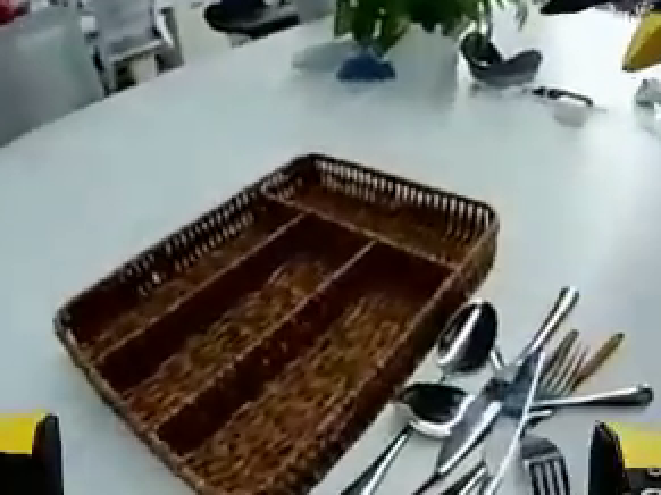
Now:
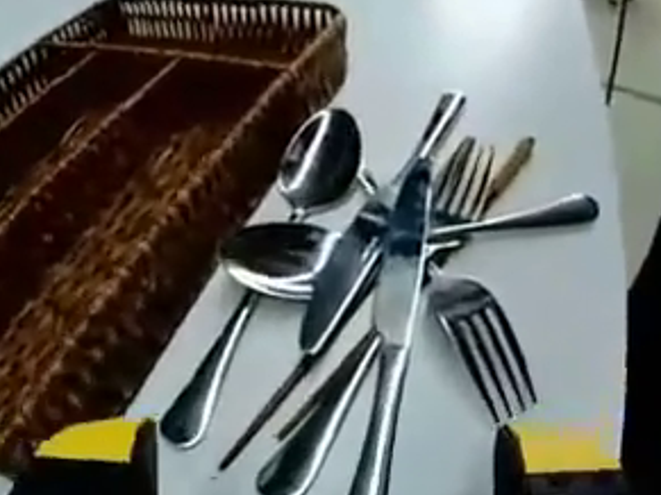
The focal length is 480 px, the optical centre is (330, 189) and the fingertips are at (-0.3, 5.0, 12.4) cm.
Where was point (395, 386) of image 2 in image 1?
out of view
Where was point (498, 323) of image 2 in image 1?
[560, 472]
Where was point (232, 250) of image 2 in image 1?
[403, 399]
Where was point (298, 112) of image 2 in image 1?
[457, 301]
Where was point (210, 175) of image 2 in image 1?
[397, 349]
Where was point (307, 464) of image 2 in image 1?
out of view
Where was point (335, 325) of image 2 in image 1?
[459, 456]
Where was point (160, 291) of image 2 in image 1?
[353, 419]
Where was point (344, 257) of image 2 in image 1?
[473, 413]
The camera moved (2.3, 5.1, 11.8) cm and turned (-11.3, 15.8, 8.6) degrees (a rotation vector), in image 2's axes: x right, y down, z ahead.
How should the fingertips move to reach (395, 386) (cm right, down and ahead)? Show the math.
Match in image 1: out of view, so can't triangulate
Estimated depth ≈ 18.1 cm
Right of the camera ≈ 2.6 cm
Down from the camera ≈ 8.0 cm
Offset = (right, down, depth) - fingertips = (2.6, 8.0, 18.1) - (-0.3, 5.0, 12.4) = (2.9, 3.0, 5.7) cm
Is that point where the fingertips would close? no
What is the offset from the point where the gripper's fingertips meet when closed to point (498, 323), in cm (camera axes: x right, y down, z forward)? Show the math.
Match in image 1: (560, 472)
Lens distortion: too large to triangulate
Estimated depth ≈ 18.4 cm
Right of the camera ≈ 6.9 cm
Down from the camera ≈ 5.5 cm
Offset = (right, down, depth) - fingertips = (6.9, 5.5, 18.4) - (-0.3, 5.0, 12.4) = (7.2, 0.5, 6.0) cm
Is that point where the fingertips would close? no
